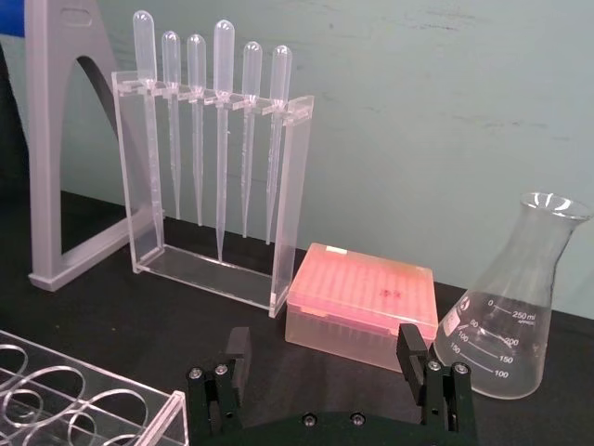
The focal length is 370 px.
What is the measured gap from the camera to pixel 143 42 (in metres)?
0.283

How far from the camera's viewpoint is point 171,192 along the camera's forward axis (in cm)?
82.5

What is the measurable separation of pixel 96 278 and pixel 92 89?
1.892 feet

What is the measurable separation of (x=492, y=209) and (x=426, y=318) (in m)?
0.459

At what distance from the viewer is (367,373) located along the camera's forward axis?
0.954 ft

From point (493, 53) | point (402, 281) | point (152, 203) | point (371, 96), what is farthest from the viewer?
point (371, 96)

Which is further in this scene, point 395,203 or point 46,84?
point 395,203

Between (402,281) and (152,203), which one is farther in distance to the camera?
(152,203)

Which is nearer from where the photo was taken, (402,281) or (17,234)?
(402,281)

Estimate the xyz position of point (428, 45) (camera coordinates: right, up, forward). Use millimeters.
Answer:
(205, 278, 563)

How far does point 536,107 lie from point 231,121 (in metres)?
0.519

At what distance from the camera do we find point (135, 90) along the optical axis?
294mm

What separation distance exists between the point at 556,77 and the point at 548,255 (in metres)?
0.431

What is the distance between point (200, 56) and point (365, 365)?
10.87 inches

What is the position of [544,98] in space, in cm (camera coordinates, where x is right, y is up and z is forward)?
(37.7, 19.1, 55.1)

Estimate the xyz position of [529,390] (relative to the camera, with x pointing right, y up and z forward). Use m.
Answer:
(0.183, -0.132, 0.285)

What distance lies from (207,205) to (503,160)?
0.587 m

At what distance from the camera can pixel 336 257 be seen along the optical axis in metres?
0.340

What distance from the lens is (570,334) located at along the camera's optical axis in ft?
1.171

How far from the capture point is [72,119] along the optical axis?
0.816 meters

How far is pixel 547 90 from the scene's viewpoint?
54.5 cm

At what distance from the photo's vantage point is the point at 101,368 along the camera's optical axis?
27.2 cm

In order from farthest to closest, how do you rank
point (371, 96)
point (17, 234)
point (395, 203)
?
point (395, 203), point (371, 96), point (17, 234)
